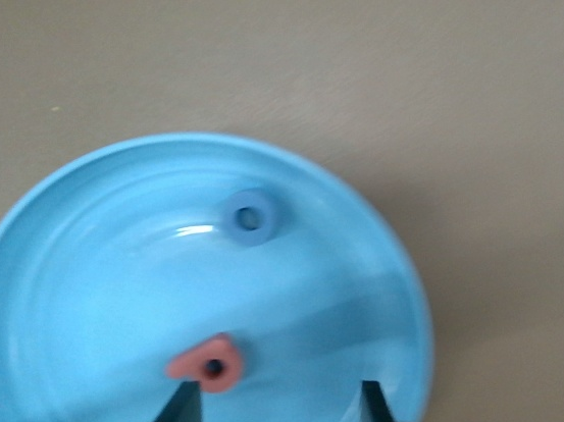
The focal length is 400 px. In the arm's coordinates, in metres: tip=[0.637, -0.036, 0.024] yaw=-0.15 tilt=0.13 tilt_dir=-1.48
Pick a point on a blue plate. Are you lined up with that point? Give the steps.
Blue plate: at (164, 242)
Spot straight below the gripper: (281, 367)
Gap right in the picture ≈ -0.050 m
Gap up in the picture ≈ 0.063 m
Picture right, in the arm's axes = (cos(yaw), sin(yaw)) = (cos(-0.15), sin(-0.15)) = (0.989, -0.149)
Picture up, in the arm's axes = (-sin(yaw), cos(yaw)) = (0.149, 0.989)
Move = gap right * picture right + gap up * picture up = -0.050 * (0.989, -0.149) + 0.063 * (0.149, 0.989) = (-0.040, 0.070) m
Goal = tip + move = (0.637, -0.036) + (-0.040, 0.070) = (0.597, 0.034) m
Distance to move = sqrt((-0.040)^2 + 0.070^2) = 0.081 m
Lined up (within 0.02 m)? 0.081 >= 0.02, so no
